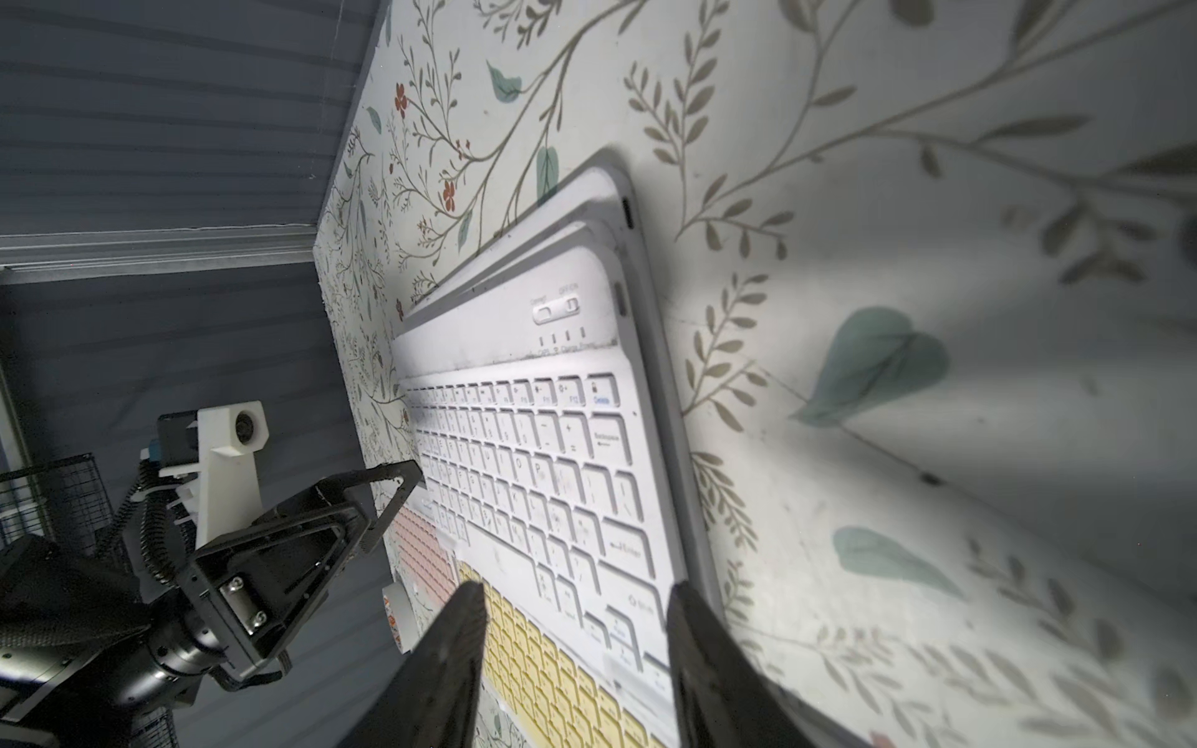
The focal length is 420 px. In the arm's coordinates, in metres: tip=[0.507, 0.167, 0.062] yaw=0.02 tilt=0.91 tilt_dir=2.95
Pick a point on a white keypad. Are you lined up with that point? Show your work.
White keypad: pixel (537, 467)
Going straight down, the gripper lands at: (703, 526)
Error right in the picture: about -0.074 m
Error up in the picture: about -0.012 m (measured parallel to the ground, though from here the point appears above the landing spot)
Picture right, in the arm's axes = (cos(yaw), sin(yaw)) = (cos(0.02), sin(0.02)) = (1.000, 0.020)
Picture up, in the arm's axes = (-sin(yaw), cos(yaw)) = (-0.020, 1.000)
Move = error right * picture right + error up * picture up = -0.074 * (1.000, 0.020) + (-0.012) * (-0.020, 1.000) = (-0.074, -0.013) m
Goal = tip + move = (0.507, 0.167) + (-0.074, -0.013) = (0.433, 0.154) m
Distance to move = sqrt((-0.074)^2 + (-0.013)^2) = 0.075 m
Lined up (within 0.02 m)? 0.075 >= 0.02, so no
